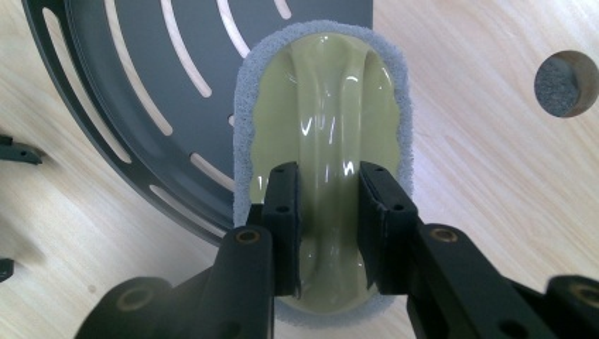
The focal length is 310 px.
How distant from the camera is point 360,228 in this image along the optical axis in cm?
9.4

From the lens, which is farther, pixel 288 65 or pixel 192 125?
pixel 192 125

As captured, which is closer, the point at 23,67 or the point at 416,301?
the point at 416,301

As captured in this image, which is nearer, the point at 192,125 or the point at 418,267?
the point at 418,267

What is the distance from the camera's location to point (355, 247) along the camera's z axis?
10.0 cm

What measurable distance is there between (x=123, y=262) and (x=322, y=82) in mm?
218

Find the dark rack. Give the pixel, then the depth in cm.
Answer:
[139, 109], 22.3 cm

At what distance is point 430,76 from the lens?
22.7cm

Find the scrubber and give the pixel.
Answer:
(321,127)

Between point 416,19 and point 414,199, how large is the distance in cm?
13.4

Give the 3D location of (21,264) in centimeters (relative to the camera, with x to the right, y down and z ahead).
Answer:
(-21.2, 7.3, 23.3)

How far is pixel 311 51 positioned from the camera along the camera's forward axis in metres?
0.103

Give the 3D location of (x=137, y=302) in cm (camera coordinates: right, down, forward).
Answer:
(-3.0, 2.5, 5.7)

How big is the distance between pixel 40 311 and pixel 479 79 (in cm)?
37.9

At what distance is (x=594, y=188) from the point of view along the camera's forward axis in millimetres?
238

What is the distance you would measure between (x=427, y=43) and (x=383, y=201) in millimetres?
191

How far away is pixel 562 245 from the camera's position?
0.790 feet

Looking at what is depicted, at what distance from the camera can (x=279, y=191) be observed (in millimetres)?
86

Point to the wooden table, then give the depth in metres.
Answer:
(479,175), 0.235 metres

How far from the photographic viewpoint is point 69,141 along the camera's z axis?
22.6 centimetres
